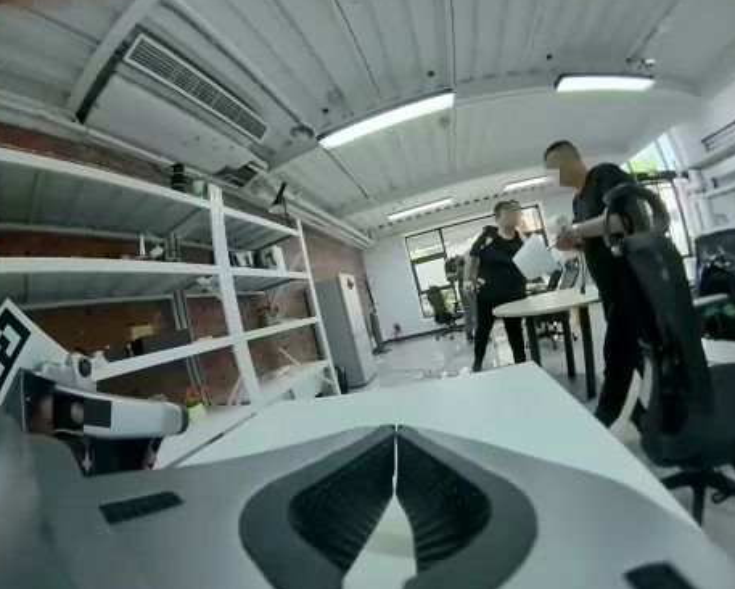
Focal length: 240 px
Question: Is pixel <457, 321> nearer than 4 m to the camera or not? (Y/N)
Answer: N

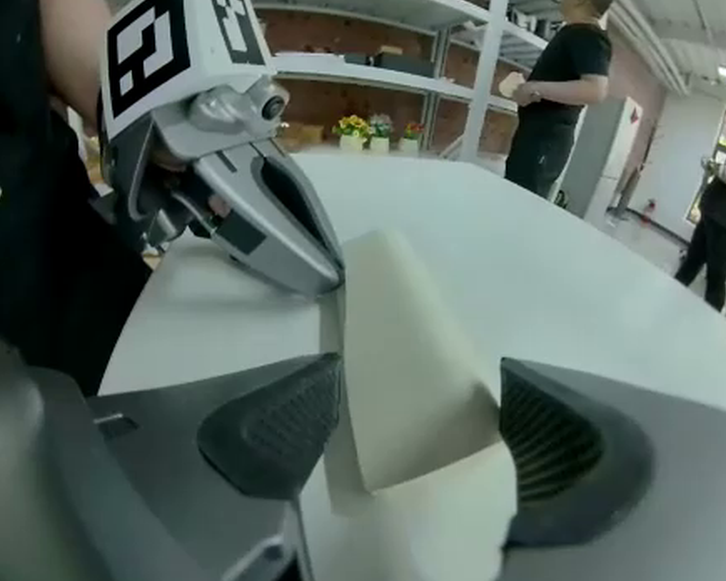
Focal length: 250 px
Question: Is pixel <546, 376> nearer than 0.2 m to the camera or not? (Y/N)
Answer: Y

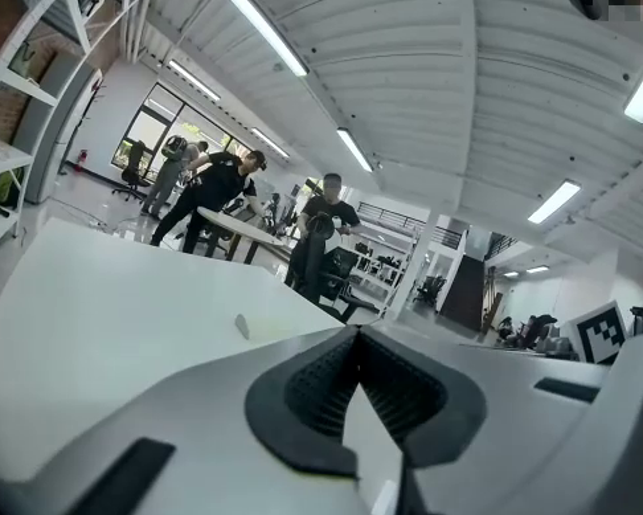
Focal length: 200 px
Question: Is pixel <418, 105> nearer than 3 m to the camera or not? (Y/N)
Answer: Y

